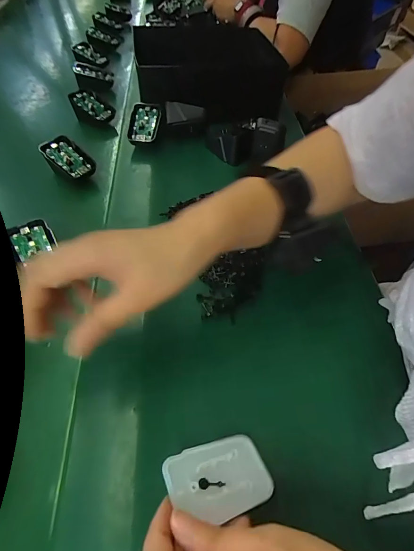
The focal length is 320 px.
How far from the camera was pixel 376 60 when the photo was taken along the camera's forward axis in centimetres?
124.0

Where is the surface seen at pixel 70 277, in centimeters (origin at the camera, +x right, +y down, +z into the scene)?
(-8.6, 0.1, 20.0)

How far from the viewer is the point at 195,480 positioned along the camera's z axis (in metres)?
0.205

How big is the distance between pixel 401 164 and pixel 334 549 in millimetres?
258

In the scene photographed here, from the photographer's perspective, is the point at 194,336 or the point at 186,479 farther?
the point at 194,336

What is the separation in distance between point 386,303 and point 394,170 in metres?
0.125

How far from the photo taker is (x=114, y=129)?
20.44 inches

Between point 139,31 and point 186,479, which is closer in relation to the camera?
point 186,479

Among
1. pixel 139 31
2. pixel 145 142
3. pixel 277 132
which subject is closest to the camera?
pixel 277 132

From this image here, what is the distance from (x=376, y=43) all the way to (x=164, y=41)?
42.18 inches

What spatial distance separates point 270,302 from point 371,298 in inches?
3.82

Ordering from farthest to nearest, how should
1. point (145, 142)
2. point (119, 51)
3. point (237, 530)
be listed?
point (119, 51), point (145, 142), point (237, 530)

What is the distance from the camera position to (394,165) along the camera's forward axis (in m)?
0.255

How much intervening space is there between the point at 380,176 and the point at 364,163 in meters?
0.017

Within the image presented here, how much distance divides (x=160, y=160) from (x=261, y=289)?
259mm

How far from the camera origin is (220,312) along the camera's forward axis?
317mm

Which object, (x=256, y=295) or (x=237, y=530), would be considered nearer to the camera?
(x=237, y=530)

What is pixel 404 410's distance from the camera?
8.26 inches

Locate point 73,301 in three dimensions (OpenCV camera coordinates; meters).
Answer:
(-0.099, 0.019, 0.237)

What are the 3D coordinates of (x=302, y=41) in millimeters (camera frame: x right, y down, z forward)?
(198, -488, 666)

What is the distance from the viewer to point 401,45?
7.123ft

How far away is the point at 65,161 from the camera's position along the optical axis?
0.415 metres

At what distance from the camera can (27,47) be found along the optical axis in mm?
970
